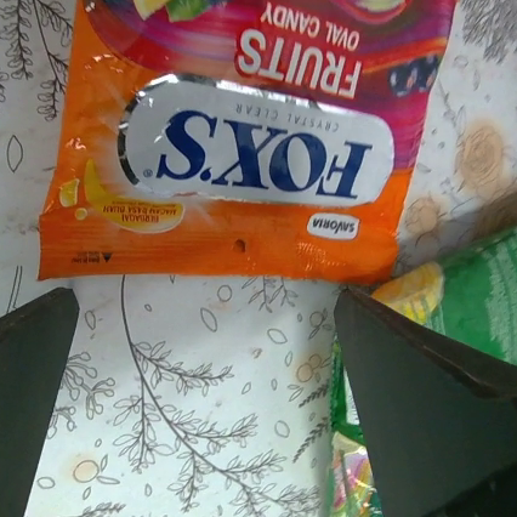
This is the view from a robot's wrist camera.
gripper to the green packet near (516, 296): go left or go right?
right
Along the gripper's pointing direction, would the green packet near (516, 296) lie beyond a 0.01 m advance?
yes
